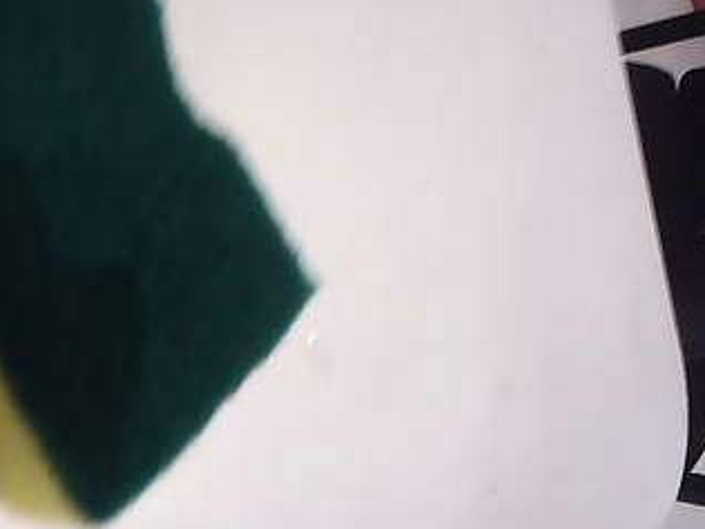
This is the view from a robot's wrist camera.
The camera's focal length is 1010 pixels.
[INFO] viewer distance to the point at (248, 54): 0.239 metres.
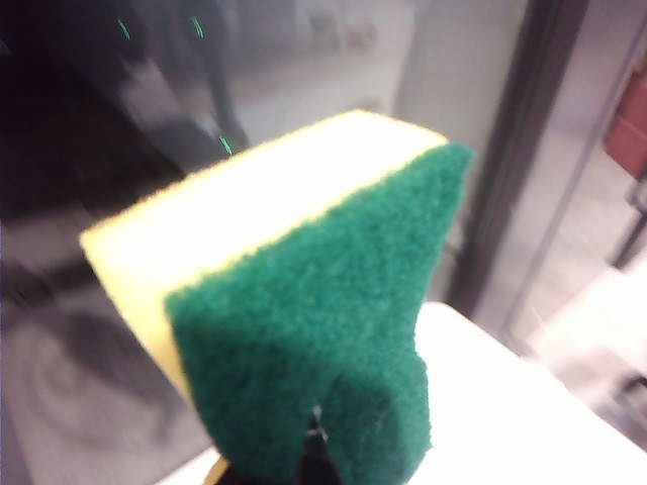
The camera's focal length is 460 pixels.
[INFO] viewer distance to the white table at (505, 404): 0.759 metres.
